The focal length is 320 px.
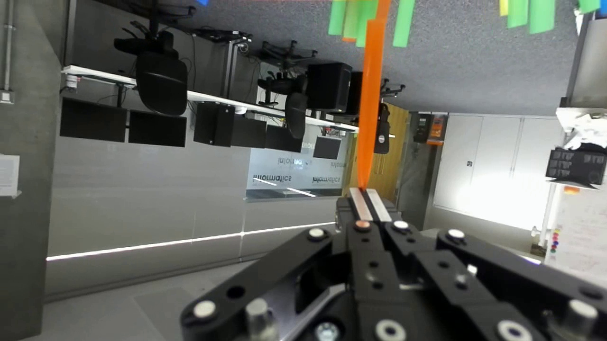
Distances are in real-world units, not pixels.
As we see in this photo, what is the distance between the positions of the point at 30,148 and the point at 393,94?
419.4 centimetres

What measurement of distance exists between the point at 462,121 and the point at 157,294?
19.153ft

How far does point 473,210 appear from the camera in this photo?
5946mm

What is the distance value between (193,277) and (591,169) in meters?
3.800

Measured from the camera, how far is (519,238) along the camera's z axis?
5295mm

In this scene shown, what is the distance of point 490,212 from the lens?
224.87 inches

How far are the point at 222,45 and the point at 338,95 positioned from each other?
4.850ft

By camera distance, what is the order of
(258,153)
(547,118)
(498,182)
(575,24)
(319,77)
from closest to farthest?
(575,24), (319,77), (258,153), (547,118), (498,182)

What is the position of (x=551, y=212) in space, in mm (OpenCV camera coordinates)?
(1776, 298, 2284)

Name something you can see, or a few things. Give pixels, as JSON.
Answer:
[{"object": "orange straw", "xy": [370, 113]}]

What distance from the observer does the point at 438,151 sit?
259.70 inches

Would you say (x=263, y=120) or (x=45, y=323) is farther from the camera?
(x=263, y=120)

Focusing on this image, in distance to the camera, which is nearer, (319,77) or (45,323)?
(45,323)

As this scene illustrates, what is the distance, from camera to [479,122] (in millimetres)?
5951

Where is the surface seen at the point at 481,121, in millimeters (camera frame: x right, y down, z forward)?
(3335, -899, 5936)

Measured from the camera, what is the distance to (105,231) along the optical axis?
3.305 m

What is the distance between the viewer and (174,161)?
143.32 inches

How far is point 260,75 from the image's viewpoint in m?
4.062
